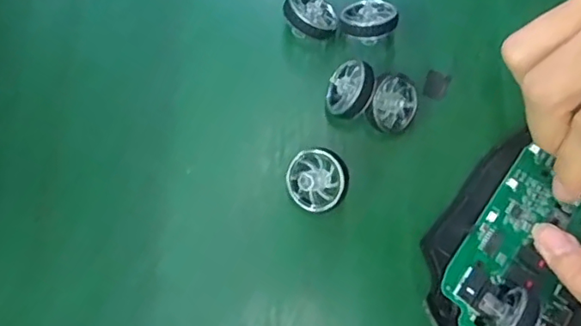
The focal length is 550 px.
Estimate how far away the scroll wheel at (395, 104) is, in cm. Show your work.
Endpoints: (392, 74), (392, 135)
Physical span ≈ 2.7 cm
Span in pixels = 135 − 74 = 61 px
Depth = focal length × physical span ÷ span in pixels = 550 × 2.7 ÷ 61 = 24.3 cm
